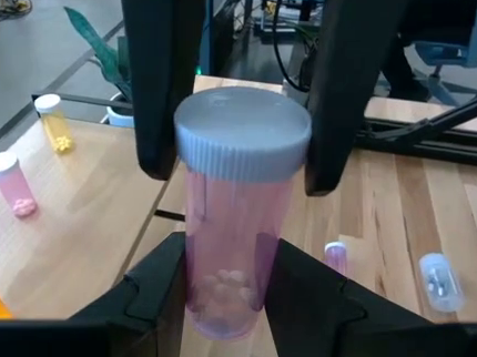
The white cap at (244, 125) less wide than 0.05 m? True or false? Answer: True
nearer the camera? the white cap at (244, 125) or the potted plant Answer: Closer: the white cap
